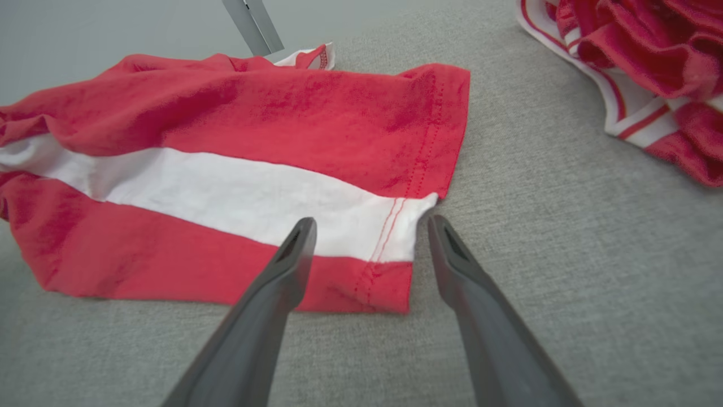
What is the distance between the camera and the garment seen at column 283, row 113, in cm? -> 15.8 cm.
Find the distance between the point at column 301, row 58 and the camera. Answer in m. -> 0.214 m.
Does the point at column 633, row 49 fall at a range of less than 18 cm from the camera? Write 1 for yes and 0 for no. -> 1
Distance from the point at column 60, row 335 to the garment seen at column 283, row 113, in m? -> Best guess: 0.179 m.
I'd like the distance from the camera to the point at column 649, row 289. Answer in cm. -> Somewhere near 8.8 cm.
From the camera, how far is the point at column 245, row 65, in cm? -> Its depth is about 23.1 cm.
